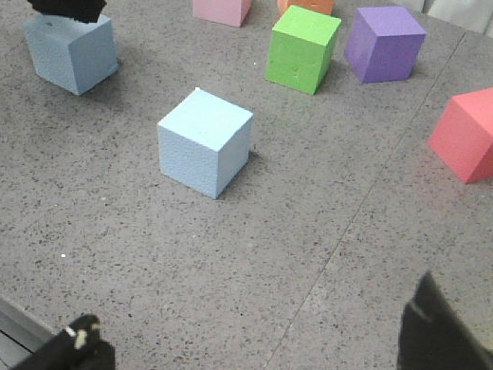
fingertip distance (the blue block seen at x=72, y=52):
17 inches
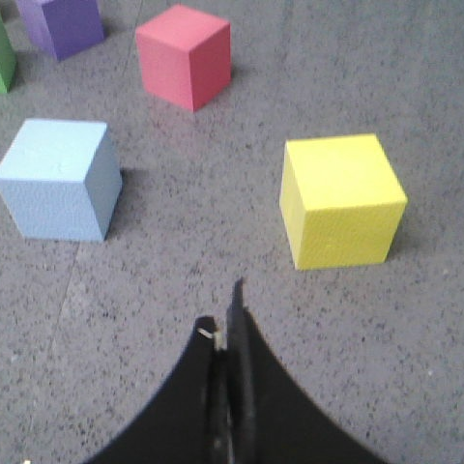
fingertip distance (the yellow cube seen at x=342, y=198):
7 inches
